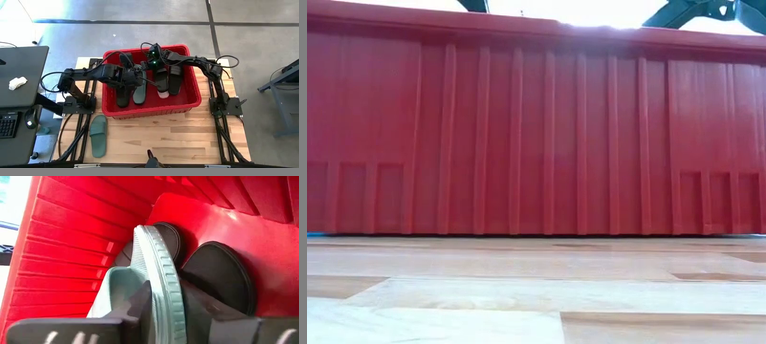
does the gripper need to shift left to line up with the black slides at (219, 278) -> no
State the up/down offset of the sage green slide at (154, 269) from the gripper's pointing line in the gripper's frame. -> up: 1.6 cm
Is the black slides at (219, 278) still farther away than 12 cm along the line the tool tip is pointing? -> no
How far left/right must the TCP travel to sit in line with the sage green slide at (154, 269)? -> left: 0.9 cm
